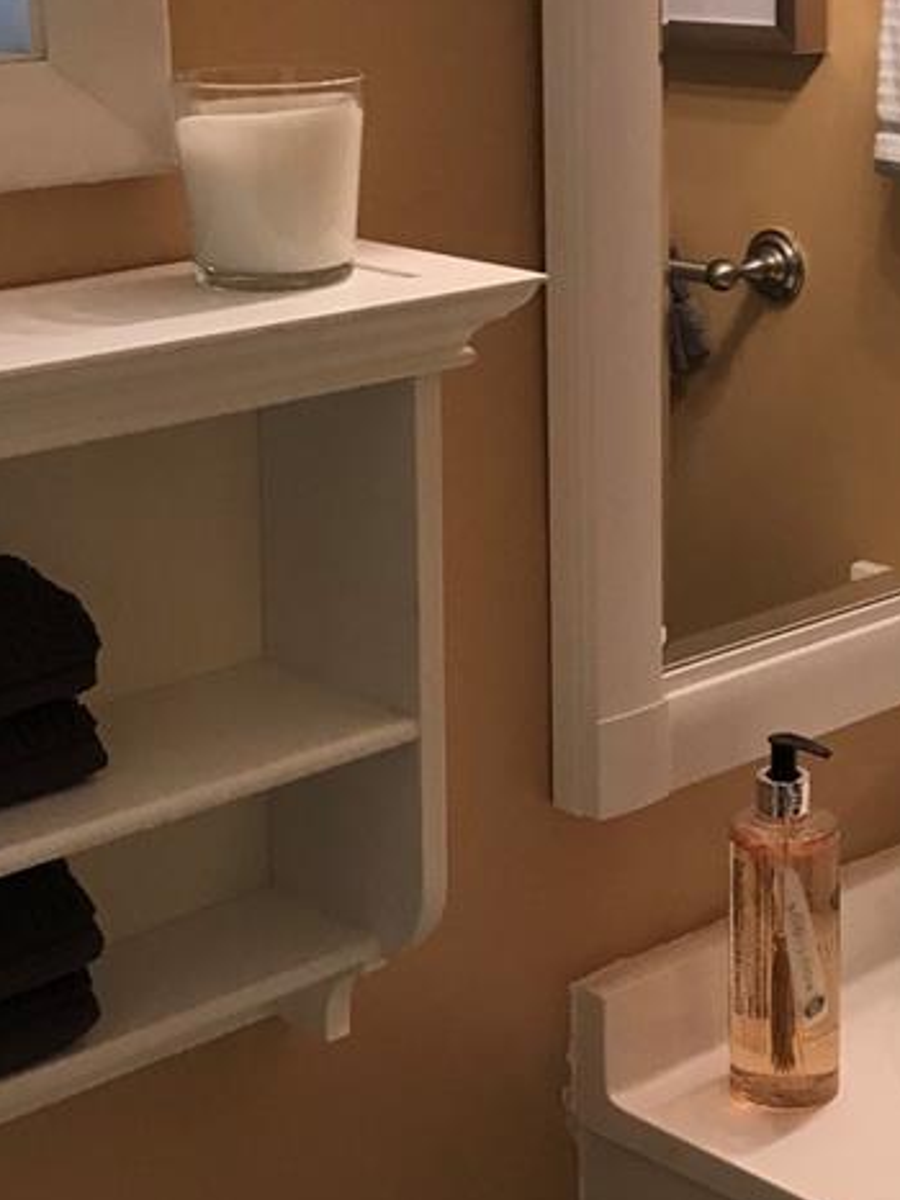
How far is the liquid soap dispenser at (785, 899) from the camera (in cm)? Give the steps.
Opposite edges: (785, 732), (785, 1111)
True size ≈ 22.5 cm
Size in the image = 1111 - 732 = 379 px
Focal length ≈ 2490 px
Distance from the camera = focal length * true size / size in the image = 2490 * 22.5 / 379 = 147.8 cm
